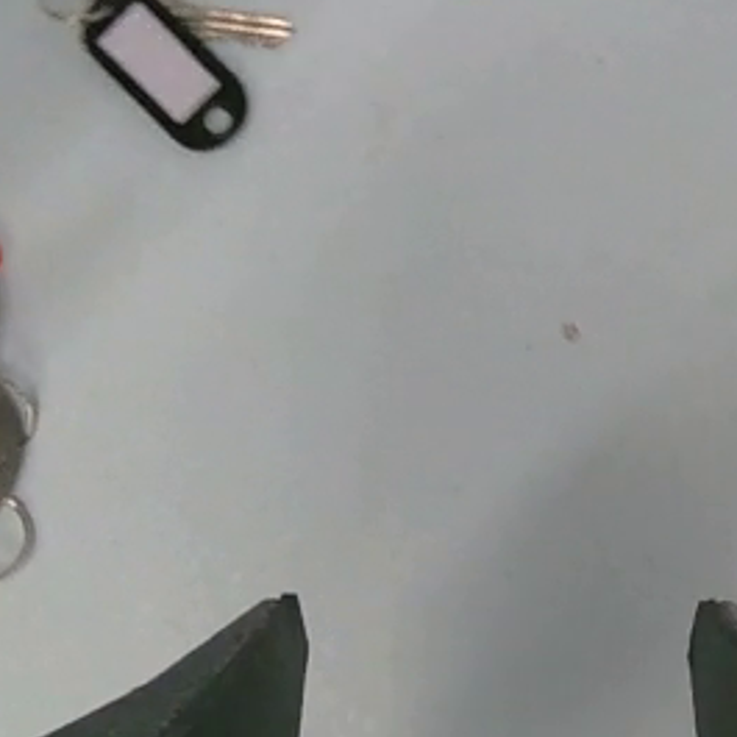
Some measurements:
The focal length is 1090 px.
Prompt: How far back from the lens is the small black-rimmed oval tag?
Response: 26.5 centimeters or so.

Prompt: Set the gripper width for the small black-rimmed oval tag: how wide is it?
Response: I'd estimate 2.1 centimeters.

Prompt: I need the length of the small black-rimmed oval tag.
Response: That's around 4.7 centimeters.

